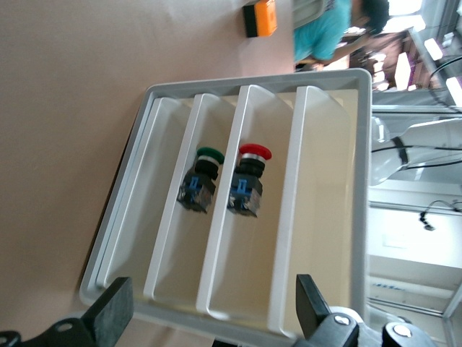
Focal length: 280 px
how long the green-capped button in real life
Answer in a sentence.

At full length, the green-capped button measures close to 8.0 centimetres.

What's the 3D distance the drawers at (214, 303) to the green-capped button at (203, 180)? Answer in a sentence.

Between the drawers and the green-capped button, the distance is 13.5 centimetres.

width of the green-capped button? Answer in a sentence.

The breadth of the green-capped button is about 3.5 centimetres.

